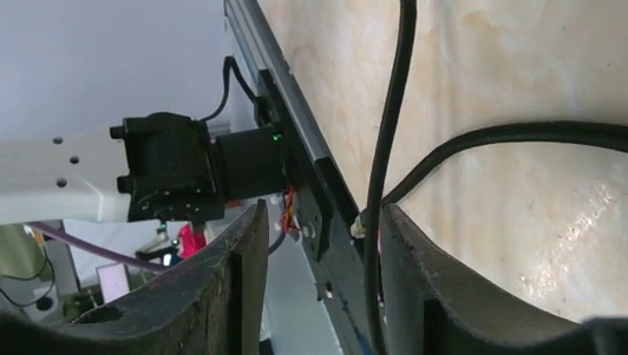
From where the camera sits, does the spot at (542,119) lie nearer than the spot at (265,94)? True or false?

true

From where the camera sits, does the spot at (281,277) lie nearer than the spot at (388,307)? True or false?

false

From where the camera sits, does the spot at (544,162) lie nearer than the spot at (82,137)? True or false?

true

